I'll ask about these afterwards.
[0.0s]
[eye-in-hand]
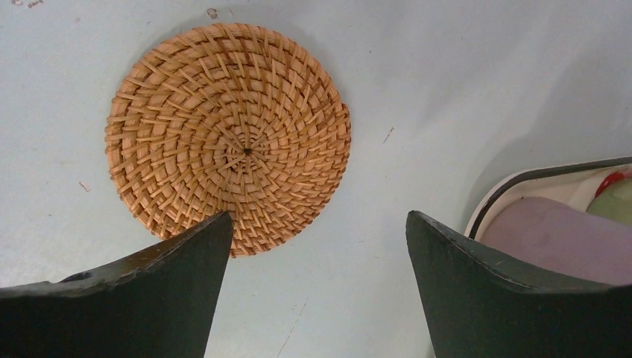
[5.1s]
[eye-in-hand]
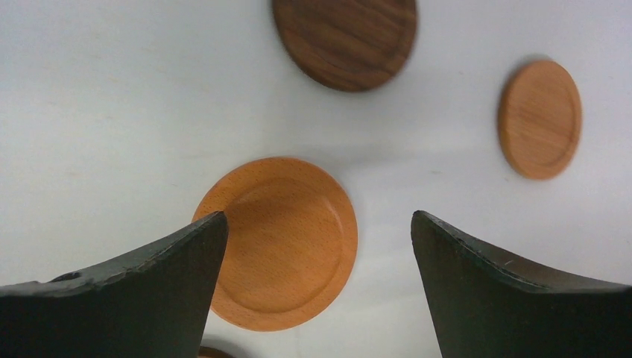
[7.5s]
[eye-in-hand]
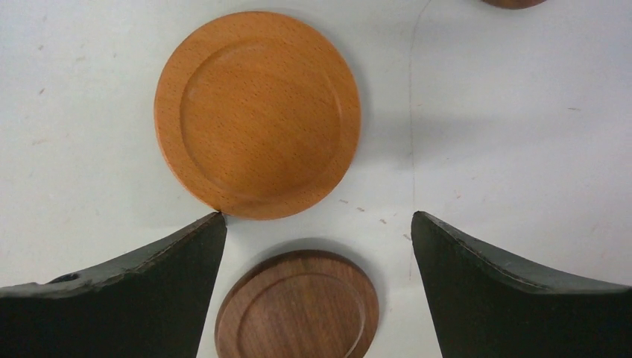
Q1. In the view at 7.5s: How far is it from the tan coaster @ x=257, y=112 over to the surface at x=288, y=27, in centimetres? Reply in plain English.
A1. About 4 cm apart.

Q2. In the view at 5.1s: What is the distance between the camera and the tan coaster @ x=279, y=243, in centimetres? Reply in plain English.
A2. Looks like 16 cm.

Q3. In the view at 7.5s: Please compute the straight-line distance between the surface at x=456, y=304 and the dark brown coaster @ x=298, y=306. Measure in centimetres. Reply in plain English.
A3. I get 9 cm.

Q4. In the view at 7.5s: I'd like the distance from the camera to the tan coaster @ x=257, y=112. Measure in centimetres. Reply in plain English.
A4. Maybe 14 cm.

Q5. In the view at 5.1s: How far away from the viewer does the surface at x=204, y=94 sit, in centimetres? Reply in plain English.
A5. 15 cm or so.

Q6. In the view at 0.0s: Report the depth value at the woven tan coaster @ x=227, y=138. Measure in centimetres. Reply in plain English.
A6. 14 cm from the camera.

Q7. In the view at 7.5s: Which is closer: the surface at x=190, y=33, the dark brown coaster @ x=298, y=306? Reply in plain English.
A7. The closer one is the surface at x=190, y=33.

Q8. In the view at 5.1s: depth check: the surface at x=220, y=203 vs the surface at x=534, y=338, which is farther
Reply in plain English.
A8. The surface at x=220, y=203, it's more distant.

